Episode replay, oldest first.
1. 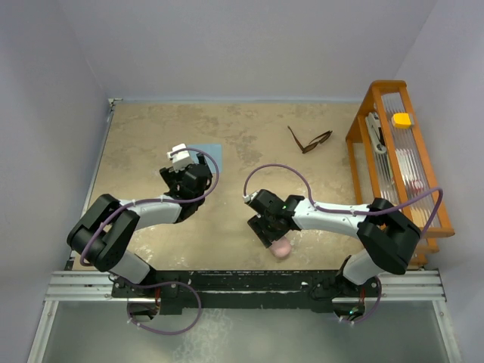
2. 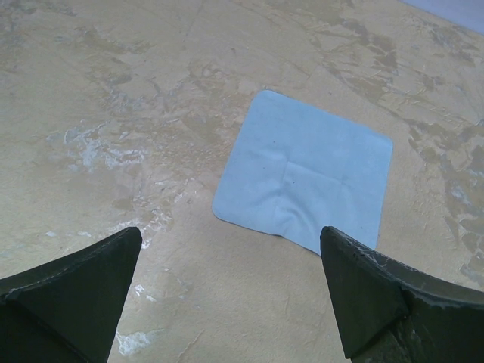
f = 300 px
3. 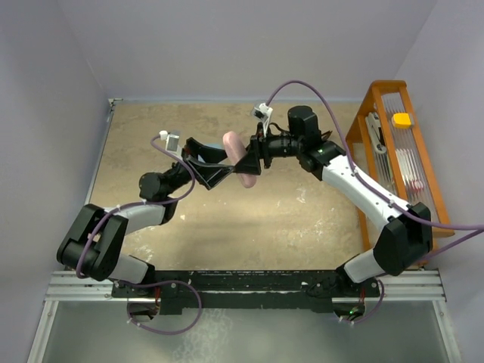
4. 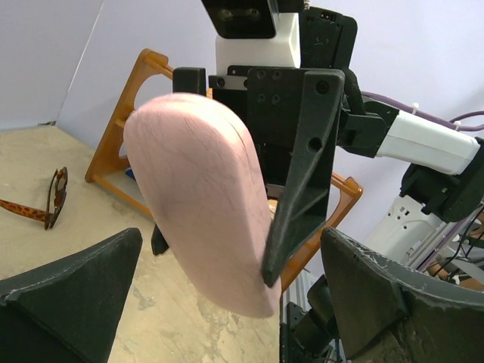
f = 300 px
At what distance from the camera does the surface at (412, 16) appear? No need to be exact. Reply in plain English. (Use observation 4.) The depth of the surface at (412, 16) is 667 millimeters.
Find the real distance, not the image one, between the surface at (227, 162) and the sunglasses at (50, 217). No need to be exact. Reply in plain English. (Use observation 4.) The segment joining the surface at (227, 162) and the sunglasses at (50, 217) has a length of 468 millimeters.
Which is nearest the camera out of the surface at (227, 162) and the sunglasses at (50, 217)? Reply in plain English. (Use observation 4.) Of the sunglasses at (50, 217) and the surface at (227, 162), the one nearer the lens is the surface at (227, 162).
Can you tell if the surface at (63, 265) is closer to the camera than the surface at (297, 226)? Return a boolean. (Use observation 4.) true
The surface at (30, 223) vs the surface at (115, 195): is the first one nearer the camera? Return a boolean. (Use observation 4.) true
